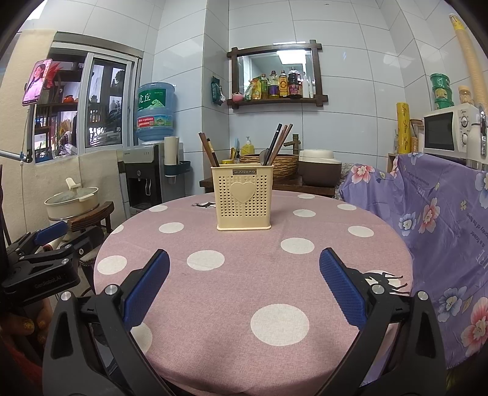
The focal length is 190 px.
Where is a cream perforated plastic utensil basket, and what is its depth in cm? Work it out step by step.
Pixel: (241, 186)
Edge pixels: (242, 163), (243, 229)
Span in pixels = √((243 − 242)² + (229 − 163)²) = 66 px
Real span ≈ 16.1 cm
Depth = focal length × real span / span in pixels = 190 × 16.1 / 66 = 46.3 cm
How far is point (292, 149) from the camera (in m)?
1.338
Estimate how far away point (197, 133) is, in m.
1.150
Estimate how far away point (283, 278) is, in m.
0.275
